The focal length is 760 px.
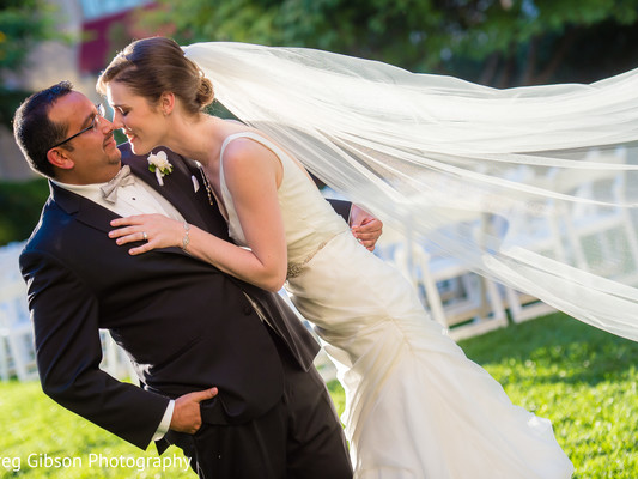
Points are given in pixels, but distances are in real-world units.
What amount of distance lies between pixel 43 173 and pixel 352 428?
1.65 m

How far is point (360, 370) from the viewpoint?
317cm

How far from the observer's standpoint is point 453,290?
9.75 m

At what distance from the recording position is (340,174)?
329cm

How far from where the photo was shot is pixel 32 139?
290cm

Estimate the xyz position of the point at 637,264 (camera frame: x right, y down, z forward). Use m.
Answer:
(1.52, 0.12, 3.62)

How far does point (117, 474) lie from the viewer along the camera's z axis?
530cm

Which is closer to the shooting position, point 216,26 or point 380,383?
point 380,383

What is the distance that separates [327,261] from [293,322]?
404mm

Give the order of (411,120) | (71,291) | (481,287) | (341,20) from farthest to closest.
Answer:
(341,20) → (481,287) → (411,120) → (71,291)

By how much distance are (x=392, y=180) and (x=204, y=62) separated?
3.13 feet

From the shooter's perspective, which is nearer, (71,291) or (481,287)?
(71,291)

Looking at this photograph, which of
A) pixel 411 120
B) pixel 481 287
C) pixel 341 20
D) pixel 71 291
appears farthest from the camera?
pixel 341 20

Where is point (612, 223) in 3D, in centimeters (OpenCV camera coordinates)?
(142, -8, 367)

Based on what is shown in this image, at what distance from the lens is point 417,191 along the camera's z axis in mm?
3349

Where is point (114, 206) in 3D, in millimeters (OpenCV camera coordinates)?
(-780, -125, 2911)

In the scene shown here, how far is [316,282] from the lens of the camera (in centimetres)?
308

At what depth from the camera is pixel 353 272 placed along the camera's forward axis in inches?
122

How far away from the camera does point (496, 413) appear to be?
3114mm

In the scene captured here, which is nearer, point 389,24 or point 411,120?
point 411,120

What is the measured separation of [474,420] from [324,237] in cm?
95

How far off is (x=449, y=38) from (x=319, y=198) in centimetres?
1334

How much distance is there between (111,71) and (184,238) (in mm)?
704
